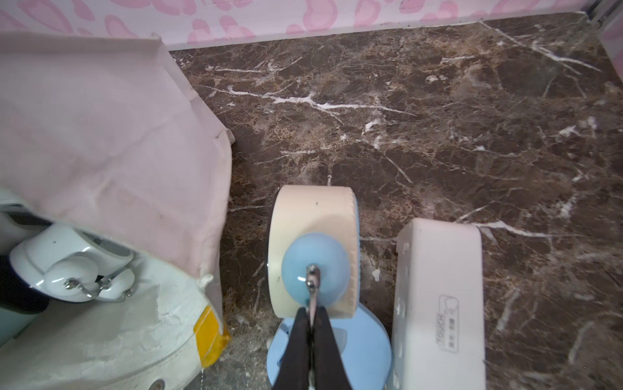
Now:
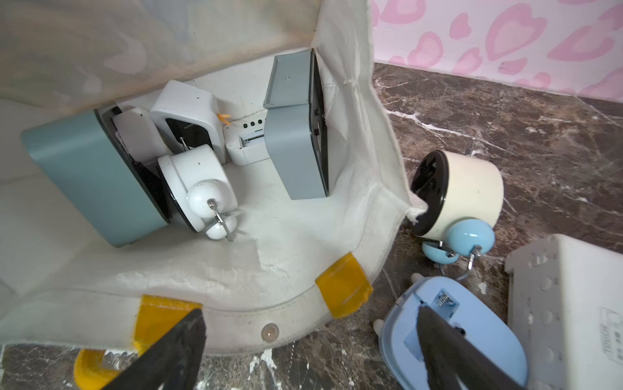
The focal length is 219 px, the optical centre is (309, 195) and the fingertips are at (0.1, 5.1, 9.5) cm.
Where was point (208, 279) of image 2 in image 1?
[84, 360]
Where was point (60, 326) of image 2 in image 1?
out of view
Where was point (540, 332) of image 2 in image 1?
[400, 326]
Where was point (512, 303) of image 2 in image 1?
[395, 289]
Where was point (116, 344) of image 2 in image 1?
out of view
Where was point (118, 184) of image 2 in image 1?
out of view
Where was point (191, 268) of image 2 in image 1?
[64, 356]
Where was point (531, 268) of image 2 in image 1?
[403, 254]
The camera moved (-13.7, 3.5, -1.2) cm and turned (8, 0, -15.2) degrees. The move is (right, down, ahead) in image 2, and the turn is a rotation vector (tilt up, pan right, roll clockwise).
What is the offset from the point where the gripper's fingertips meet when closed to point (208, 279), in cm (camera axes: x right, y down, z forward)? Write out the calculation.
Same point in image 1: (84, 360)
Lens distortion: small
With the camera's turn undone = (84, 360) rotated by (-8, 0, 15.2) degrees = (17, 337)
Disparity in x = 17 - 208 = -191 px
Pixels from centre = 17 - 309 = -292 px
Depth = (focal length * move right - pixels from centre * move ahead) / disparity = (219 * (-13.7) - (-292) * (-1.2)) / (-191) = (-3000.3 - 350.4) / (-191) = -3350.7 / (-191) = 17.5 cm
Right of the camera ~ -8.1 cm
Down from the camera ~ 6.2 cm
From the fingertips = (right, down, depth) - fingertips = (-8.1, 6.2, 17.5) - (0.1, 5.1, 9.5) = (-8.2, 1.1, 8.0) cm
Between the fingers? no
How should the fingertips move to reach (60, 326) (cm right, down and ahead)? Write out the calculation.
Same point in image 1: out of view, so can't triangulate
Estimated depth ~ 10.5 cm
Right of the camera ~ -12.0 cm
Down from the camera ~ 5.9 cm
From the fingertips = (right, down, depth) - fingertips = (-12.0, 5.9, 10.5) - (0.1, 5.1, 9.5) = (-12.1, 0.8, 1.0) cm
Between the fingers? no
